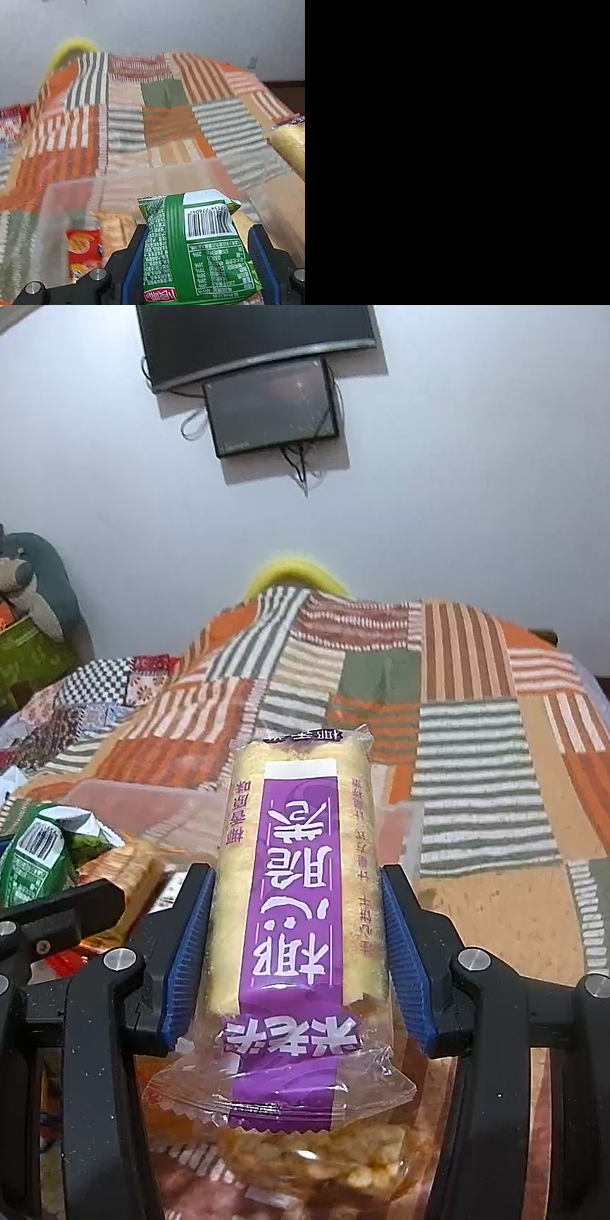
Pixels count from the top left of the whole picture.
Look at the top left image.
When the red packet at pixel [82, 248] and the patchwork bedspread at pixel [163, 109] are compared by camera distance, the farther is the patchwork bedspread.
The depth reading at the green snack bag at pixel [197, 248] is 0.087 meters.
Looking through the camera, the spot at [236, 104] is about 0.515 meters away.
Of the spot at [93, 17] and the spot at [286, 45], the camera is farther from the spot at [286, 45].
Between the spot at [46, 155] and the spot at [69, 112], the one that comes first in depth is the spot at [46, 155].
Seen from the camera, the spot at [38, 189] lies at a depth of 0.359 meters.
